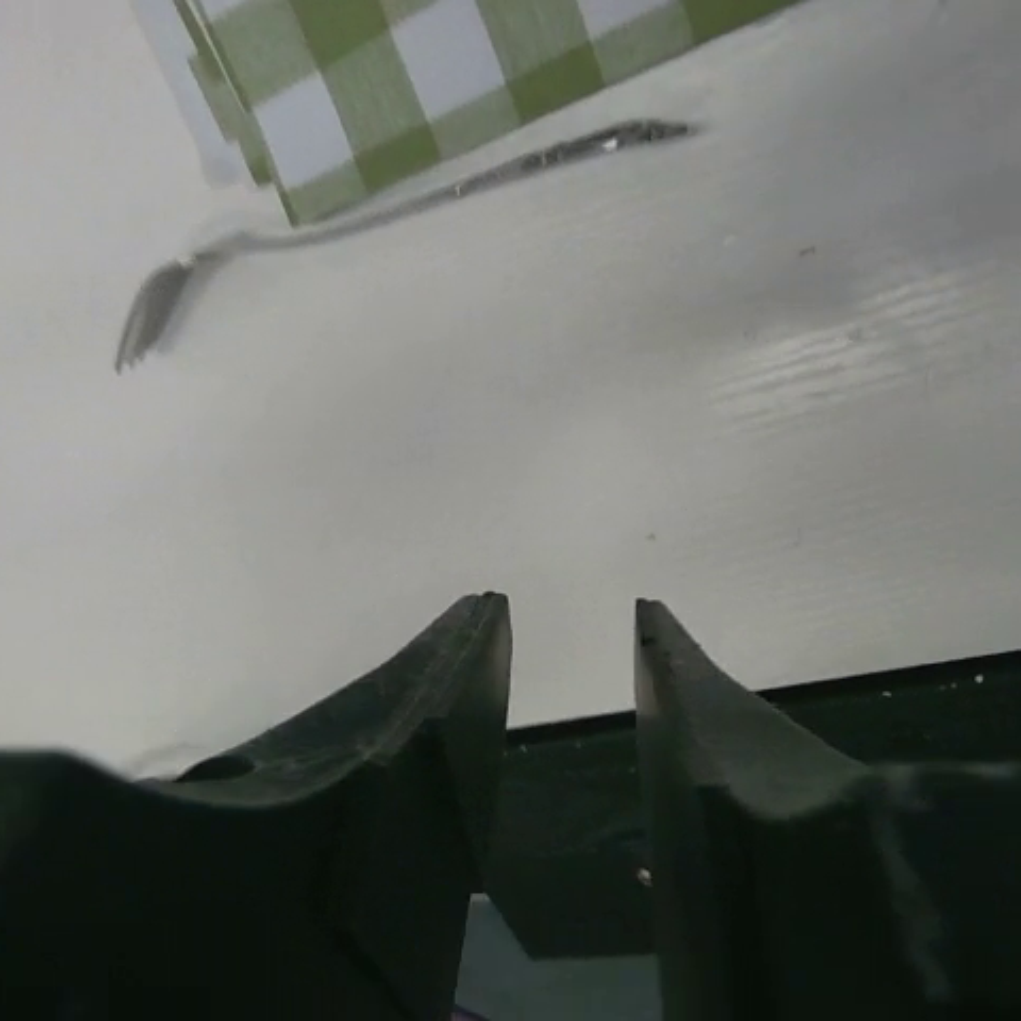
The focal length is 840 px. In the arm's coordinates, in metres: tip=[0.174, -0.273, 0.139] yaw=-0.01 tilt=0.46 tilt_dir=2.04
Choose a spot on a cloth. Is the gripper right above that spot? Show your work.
Cloth: at (341, 96)
Spot straight below the gripper: (675, 390)
Offset right in the image ≈ -0.098 m
Offset up in the image ≈ 0.081 m
Image right, in the arm's axes = (cos(yaw), sin(yaw)) = (cos(-0.01), sin(-0.01)) = (1.000, -0.010)
Image up, in the arm's axes = (-sin(yaw), cos(yaw)) = (0.010, 1.000)
Move = offset right · image right + offset up · image up = -0.098 · (1.000, -0.010) + 0.081 · (0.010, 1.000) = (-0.097, 0.082) m
Target = tip + move = (0.174, -0.273) + (-0.097, 0.082) = (0.077, -0.191) m
Distance to move = √((-0.097)² + 0.082²) = 0.127 m
Lined up (within 0.02 m)? 0.127 ≥ 0.02, so no
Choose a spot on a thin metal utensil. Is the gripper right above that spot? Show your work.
Thin metal utensil: at (162, 292)
Spot straight below the gripper: (675, 390)
Offset right in the image ≈ -0.177 m
Offset up in the image ≈ 0.021 m
Image right, in the arm's axes = (cos(yaw), sin(yaw)) = (cos(-0.01), sin(-0.01)) = (1.000, -0.010)
Image up, in the arm's axes = (-sin(yaw), cos(yaw)) = (0.010, 1.000)
Move = offset right · image right + offset up · image up = -0.177 · (1.000, -0.010) + 0.021 · (0.010, 1.000) = (-0.177, 0.023) m
Target = tip + move = (0.174, -0.273) + (-0.177, 0.023) = (-0.003, -0.250) m
Distance to move = √((-0.177)² + 0.023²) = 0.178 m
Lined up (within 0.02 m)? 0.178 ≥ 0.02, so no
